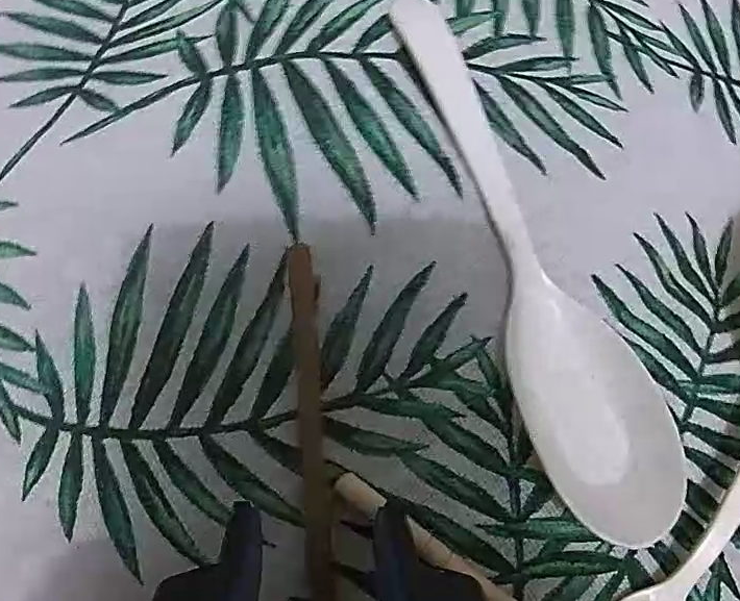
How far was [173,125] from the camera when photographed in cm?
16.3

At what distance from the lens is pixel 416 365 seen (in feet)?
0.470

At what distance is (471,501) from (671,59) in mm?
152

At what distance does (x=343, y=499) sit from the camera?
132 mm

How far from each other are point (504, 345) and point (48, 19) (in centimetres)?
17.4

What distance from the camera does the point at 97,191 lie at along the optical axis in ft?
0.510

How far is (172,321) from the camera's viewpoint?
144 millimetres

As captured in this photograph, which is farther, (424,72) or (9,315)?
(424,72)

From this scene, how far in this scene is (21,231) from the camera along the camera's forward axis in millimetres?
151

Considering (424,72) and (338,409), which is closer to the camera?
(338,409)

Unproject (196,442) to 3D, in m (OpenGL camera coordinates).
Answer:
(-0.038, -0.031, -0.135)

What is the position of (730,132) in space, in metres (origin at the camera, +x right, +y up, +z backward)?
(0.112, 0.054, -0.173)

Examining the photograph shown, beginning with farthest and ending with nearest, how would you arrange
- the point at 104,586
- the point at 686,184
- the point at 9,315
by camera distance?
the point at 686,184 → the point at 9,315 → the point at 104,586

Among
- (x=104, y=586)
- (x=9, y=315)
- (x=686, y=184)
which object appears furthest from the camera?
(x=686, y=184)

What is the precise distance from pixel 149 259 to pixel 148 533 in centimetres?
6.5

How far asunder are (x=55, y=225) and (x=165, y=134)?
0.124ft

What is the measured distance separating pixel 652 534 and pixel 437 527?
0.151 feet

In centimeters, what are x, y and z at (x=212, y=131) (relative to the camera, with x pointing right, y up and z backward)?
(-4.1, 4.5, -16.3)

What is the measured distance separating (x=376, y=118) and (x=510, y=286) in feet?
0.187

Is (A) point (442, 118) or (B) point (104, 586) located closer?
(B) point (104, 586)

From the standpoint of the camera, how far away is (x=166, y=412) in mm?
137

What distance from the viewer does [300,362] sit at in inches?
5.58

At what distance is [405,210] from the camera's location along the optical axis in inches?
6.12
